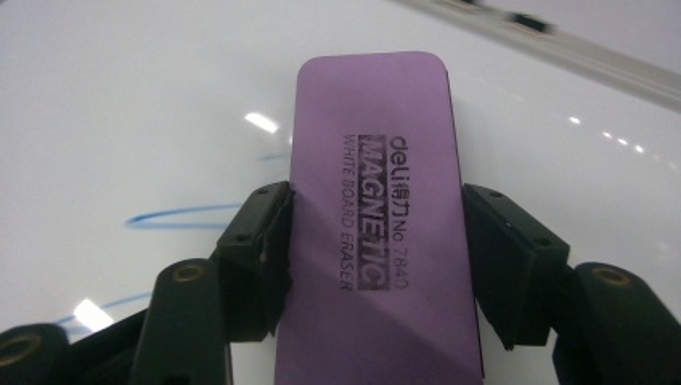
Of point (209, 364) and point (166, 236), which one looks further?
point (166, 236)

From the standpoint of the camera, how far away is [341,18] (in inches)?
6.38

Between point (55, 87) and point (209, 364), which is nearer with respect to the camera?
point (209, 364)

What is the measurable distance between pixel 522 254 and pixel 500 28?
127 mm

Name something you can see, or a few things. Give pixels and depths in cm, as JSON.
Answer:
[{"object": "eraser", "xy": [378, 145], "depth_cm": 9.1}]

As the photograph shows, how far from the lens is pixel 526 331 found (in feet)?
0.229

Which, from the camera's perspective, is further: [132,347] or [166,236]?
[166,236]

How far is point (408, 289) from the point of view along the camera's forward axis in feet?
0.264

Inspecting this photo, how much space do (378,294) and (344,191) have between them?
0.026 meters

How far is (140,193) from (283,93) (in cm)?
7.0

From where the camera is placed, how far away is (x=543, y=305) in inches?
2.67

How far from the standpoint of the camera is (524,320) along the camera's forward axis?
69 mm

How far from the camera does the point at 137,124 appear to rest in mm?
147

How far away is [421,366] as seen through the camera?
76mm

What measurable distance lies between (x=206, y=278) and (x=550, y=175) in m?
0.124

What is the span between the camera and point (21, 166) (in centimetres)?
14.2

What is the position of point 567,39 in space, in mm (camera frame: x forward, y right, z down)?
(151, 99, -67)

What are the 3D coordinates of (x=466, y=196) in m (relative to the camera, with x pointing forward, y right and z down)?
(0.085, 0.031, 0.001)
